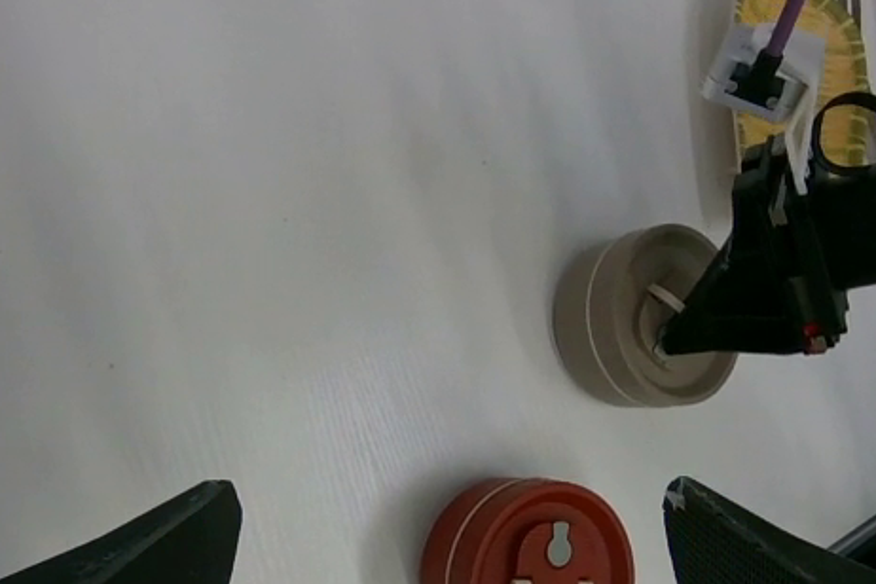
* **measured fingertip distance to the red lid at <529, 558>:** 0.266 m
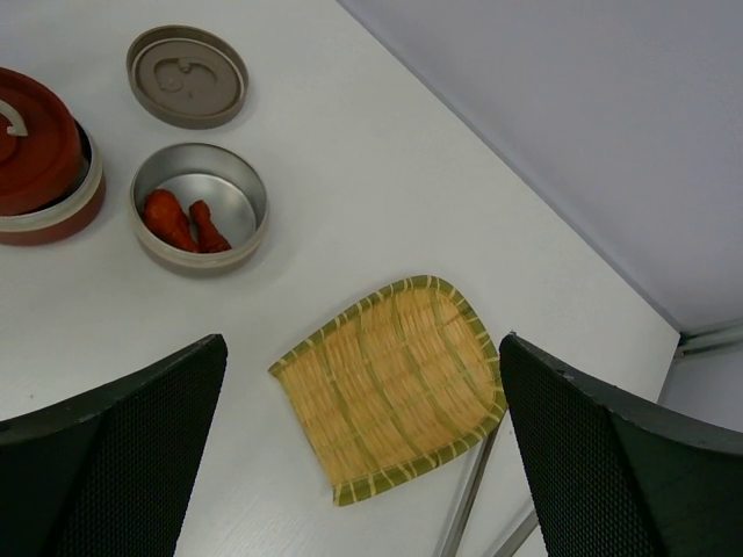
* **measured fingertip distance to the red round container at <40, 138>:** 0.320 m
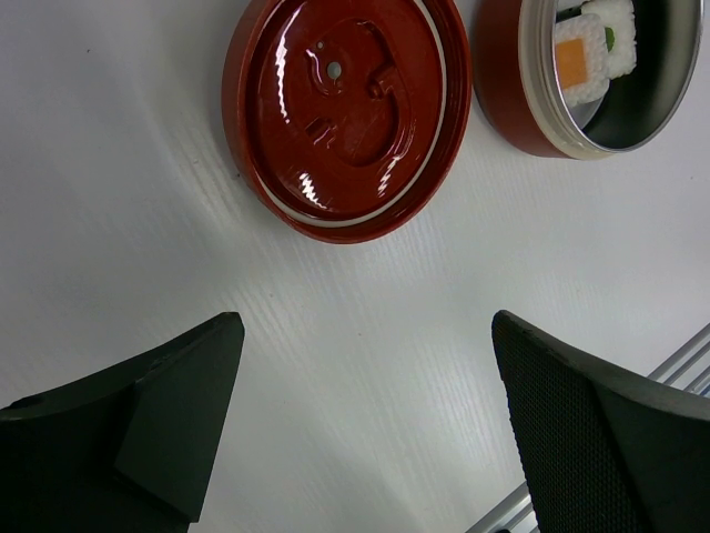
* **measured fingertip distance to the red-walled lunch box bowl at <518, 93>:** 0.142 m
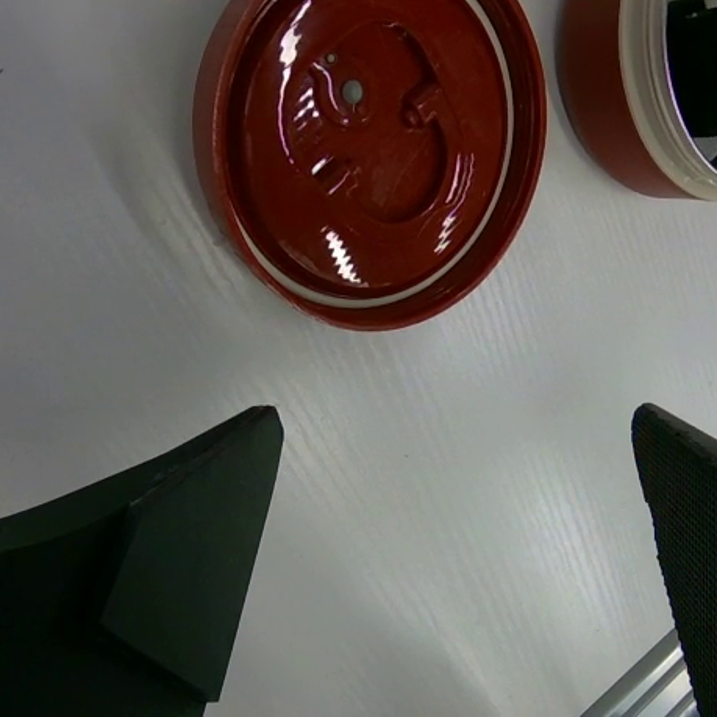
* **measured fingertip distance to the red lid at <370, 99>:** 0.101 m
